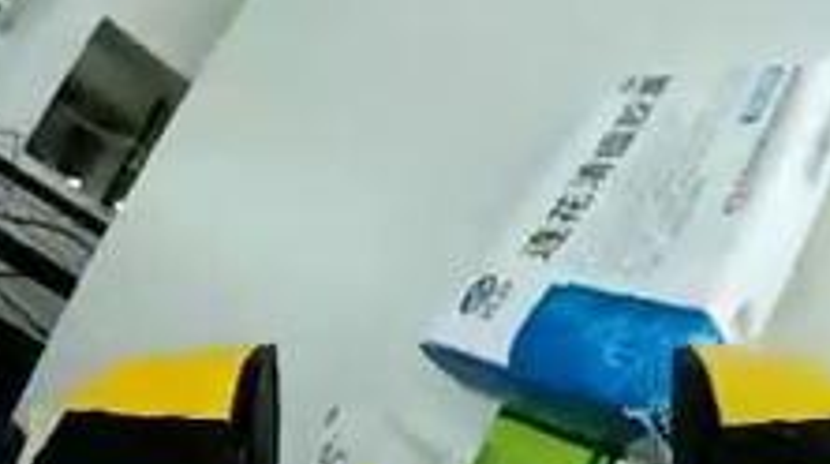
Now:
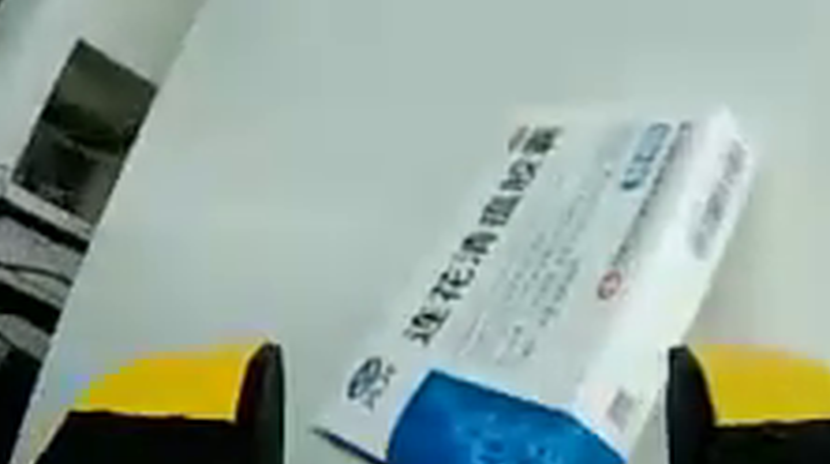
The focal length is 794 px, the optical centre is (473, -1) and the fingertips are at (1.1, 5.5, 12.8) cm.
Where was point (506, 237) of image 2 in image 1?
[625, 165]
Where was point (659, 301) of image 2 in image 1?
[777, 221]
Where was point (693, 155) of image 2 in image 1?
[805, 95]
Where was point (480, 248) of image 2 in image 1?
[598, 176]
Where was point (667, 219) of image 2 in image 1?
[783, 150]
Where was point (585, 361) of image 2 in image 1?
[714, 269]
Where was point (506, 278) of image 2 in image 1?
[630, 198]
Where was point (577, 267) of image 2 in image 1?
[701, 187]
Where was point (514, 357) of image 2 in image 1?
[644, 264]
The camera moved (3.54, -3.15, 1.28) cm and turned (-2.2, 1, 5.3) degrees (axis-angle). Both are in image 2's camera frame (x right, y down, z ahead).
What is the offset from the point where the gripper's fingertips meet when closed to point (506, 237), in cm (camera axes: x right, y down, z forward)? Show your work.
Same point in image 1: (625, 165)
Lens distortion: small
Without the rotation = (625, 165) rotated by (2.2, -1, -5.3) degrees = (623, 119)
Disparity in y = 119 − 237 = -118 px
Pixels from centre = 119 − (-1) = 120 px
Depth = (focal length × move down − pixels from centre × move ahead) ÷ disparity = (794 × (-3.15) − 120 × 1.28) ÷ (-118) = (-2501.1 − 153.6) ÷ (-118) = -2654.7 ÷ (-118) = 22.5 cm
Right of the camera ≈ 1.0 cm
Down from the camera ≈ 7.0 cm
Offset = (right, down, depth) − fingertips = (1.0, 7.0, 22.5) − (1.1, 5.5, 12.8) = (-0.1, 1.5, 9.7) cm
Between the fingers? no
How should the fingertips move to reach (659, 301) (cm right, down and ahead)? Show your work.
Same point in image 1: (777, 221)
Lens distortion: noticeable, but triangulation still works here
Without the rotation = (777, 221) rotated by (2.2, -1, -5.3) degrees = (776, 159)
Disparity in y = 159 − 301 = -142 px
Pixels from centre = 159 − (-1) = 160 px
Depth = (focal length × move down − pixels from centre × move ahead) ÷ disparity = (794 × (-3.15) − 160 × 1.28) ÷ (-142) = (-2501.1 − 204.8) ÷ (-142) = -2705.9 ÷ (-142) = 19.1 cm
Right of the camera ≈ 4.8 cm
Down from the camera ≈ 7.8 cm
Offset = (right, down, depth) − fingertips = (4.8, 7.8, 19.1) − (1.1, 5.5, 12.8) = (3.7, 2.3, 6.3) cm
Between the fingers? no
